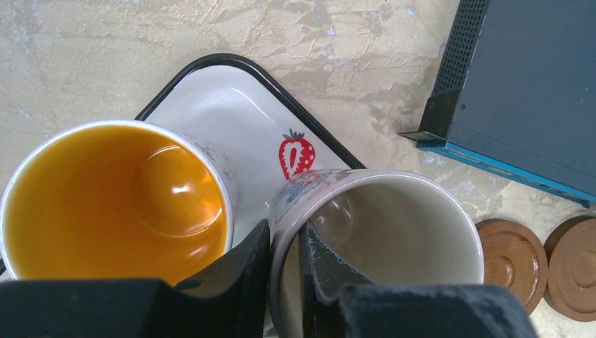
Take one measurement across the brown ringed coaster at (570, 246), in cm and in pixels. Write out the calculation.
Actual size ≈ 10.0 cm
Edge pixels: (569, 220), (569, 317)
Size in the image = 317 − 220 = 97 px
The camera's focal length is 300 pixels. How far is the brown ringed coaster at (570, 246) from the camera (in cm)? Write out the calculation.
Distance = focal length × actual size / size in the image = 300 × 10.0 / 97 = 30.9 cm
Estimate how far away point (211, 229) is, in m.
0.232
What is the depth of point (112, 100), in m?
0.227
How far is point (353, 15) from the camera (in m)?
0.256
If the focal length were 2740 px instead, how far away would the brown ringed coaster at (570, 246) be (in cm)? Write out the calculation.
Distance = focal length × actual size / size in the image = 2740 × 10.0 / 97 = 282.5 cm
